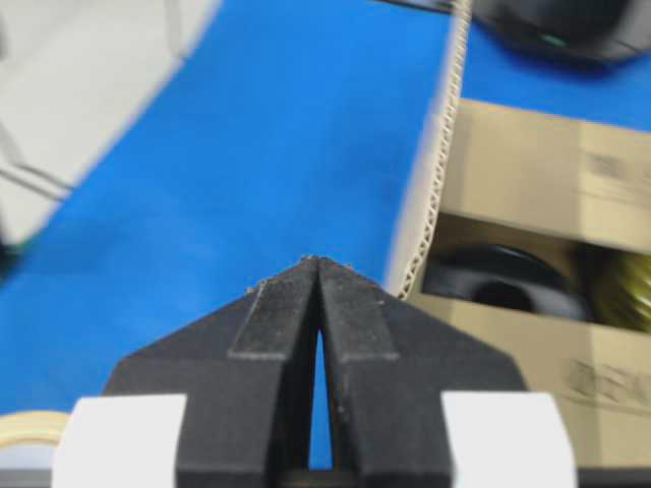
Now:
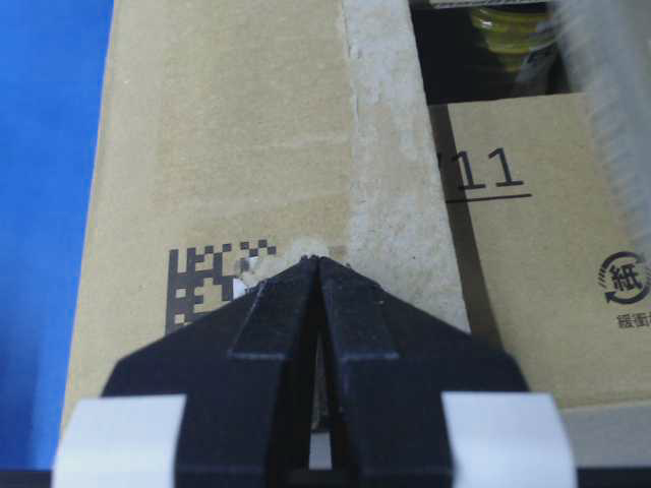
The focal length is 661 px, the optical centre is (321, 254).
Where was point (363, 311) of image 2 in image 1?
on the gripper
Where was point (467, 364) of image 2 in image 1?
on the gripper
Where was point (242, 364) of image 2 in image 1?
on the gripper
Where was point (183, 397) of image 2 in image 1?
on the gripper
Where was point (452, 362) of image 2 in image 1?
on the gripper
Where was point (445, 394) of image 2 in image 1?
on the gripper
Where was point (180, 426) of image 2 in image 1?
on the gripper
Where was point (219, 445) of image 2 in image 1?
on the gripper
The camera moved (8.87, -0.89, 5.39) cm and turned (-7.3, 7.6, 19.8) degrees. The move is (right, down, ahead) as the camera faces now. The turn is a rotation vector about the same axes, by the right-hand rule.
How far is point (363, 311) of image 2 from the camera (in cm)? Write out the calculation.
In image 1: it moves with the camera, so can't triangulate
Depth ≈ 11.8 cm
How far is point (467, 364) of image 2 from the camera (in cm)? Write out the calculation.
In image 1: it moves with the camera, so can't triangulate
Depth ≈ 9.3 cm
